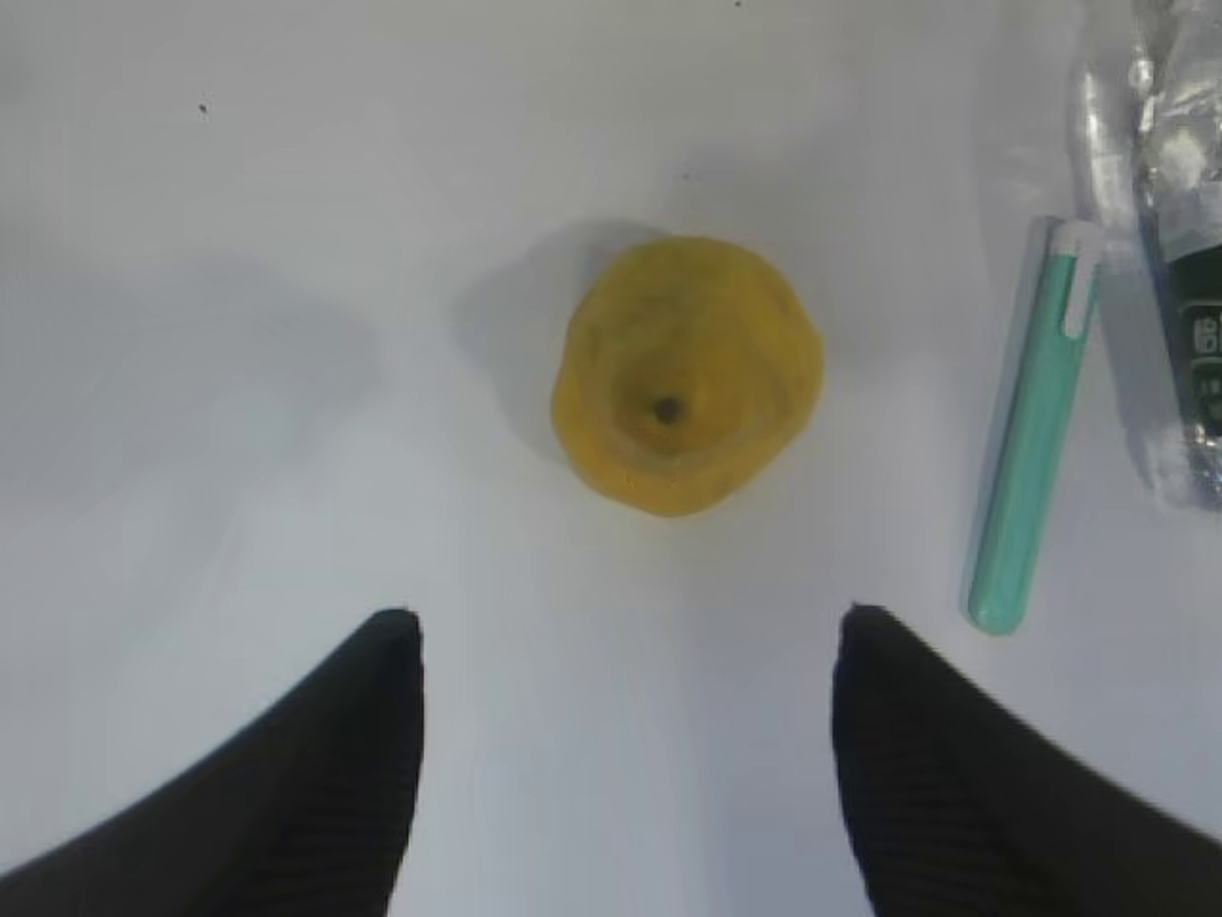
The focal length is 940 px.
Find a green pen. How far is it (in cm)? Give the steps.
Position in the image: (1054, 348)
Edges: (991, 633), (1082, 221)
Apparent size = sqrt((1082 - 991)**2 + (633 - 221)**2) = 422 px
Real size ~ 12.9 cm
Depth = focal length * real size / apparent size = 940 * 12.9 / 422 = 28.7 cm
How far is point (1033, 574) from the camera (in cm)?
29.3
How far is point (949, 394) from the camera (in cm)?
29.4
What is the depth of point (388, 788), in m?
0.10
